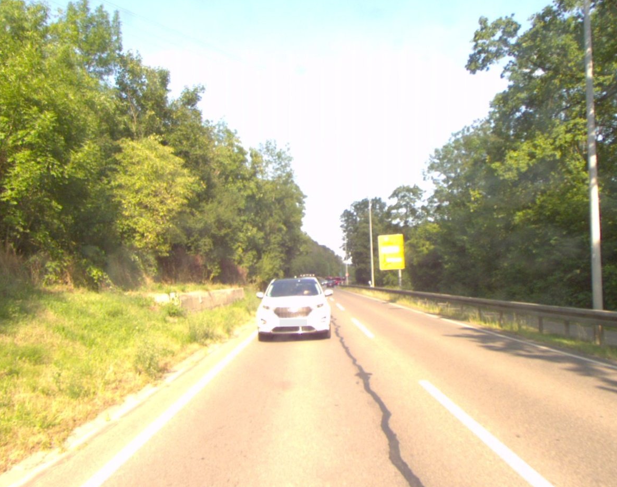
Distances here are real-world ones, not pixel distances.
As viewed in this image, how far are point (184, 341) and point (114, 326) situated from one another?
1.89 m

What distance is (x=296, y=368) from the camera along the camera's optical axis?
8.98 m

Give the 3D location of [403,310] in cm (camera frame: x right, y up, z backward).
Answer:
(484, -341, -2395)

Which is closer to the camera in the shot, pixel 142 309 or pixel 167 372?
pixel 167 372

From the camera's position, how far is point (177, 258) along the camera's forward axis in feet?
82.0

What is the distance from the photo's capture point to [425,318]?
19.1m

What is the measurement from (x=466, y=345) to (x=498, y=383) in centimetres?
448

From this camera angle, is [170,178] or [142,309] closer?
[142,309]

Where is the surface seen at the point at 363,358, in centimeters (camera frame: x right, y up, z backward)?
(118, -245, -994)

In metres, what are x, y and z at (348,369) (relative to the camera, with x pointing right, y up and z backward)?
(0.77, -2.40, -8.92)

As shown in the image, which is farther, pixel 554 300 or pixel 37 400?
pixel 554 300

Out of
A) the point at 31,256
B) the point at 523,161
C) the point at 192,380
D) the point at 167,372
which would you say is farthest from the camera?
the point at 523,161

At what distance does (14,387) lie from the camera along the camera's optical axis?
262 inches

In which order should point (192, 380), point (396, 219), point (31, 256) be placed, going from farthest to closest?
point (396, 219), point (31, 256), point (192, 380)

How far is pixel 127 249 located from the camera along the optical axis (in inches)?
782

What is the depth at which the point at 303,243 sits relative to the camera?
54836 millimetres

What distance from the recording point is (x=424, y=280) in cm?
4347

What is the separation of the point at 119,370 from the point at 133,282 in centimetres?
1065

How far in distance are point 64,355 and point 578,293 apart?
1598cm

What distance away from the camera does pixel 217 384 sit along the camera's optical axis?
7.80 meters

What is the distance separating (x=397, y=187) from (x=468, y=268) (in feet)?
136

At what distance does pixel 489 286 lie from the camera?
25.5 meters

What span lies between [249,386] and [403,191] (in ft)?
221
